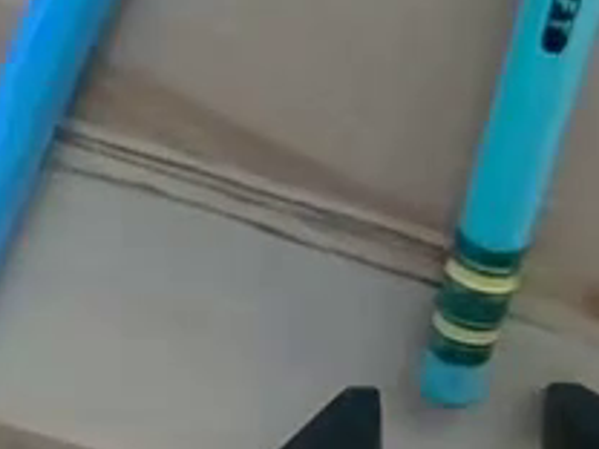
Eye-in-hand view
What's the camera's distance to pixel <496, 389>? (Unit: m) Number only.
0.108
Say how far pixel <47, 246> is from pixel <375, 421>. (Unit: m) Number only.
0.044
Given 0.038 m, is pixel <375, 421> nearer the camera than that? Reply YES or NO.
NO
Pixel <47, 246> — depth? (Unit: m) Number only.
0.110
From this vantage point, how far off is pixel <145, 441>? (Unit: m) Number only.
0.120
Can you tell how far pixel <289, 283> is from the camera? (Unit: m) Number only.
0.107
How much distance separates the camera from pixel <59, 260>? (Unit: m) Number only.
0.111
